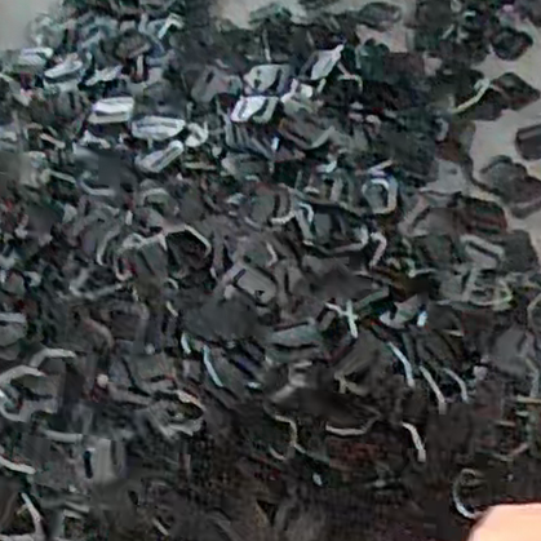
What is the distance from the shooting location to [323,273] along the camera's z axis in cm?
64.6

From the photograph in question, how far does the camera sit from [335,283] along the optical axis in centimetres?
64.0

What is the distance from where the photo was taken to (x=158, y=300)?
635 mm

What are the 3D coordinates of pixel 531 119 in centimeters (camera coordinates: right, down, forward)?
(22.7, -13.2, 79.8)

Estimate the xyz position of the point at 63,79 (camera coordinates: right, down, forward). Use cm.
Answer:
(-19.9, -18.4, 84.2)

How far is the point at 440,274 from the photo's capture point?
66.8 cm

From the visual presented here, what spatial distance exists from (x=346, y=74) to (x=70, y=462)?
1.387ft

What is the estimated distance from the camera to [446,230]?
693 mm

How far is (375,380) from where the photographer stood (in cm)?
60.8

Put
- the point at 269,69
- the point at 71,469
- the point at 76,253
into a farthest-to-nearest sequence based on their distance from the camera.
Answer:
the point at 269,69, the point at 76,253, the point at 71,469

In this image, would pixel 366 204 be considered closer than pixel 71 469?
No

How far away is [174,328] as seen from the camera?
0.625 m

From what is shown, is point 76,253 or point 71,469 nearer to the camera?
point 71,469

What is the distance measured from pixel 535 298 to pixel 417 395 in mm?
136

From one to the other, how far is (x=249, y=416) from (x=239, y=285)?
0.096 meters

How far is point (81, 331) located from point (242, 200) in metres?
0.157

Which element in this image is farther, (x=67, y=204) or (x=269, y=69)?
(x=269, y=69)

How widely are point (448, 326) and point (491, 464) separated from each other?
103 millimetres

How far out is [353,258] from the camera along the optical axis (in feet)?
2.130

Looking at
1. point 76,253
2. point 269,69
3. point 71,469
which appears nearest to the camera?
point 71,469

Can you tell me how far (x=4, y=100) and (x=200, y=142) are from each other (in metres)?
0.243

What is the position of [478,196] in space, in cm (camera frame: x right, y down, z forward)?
(16.8, -6.0, 73.6)

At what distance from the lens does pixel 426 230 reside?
684 mm
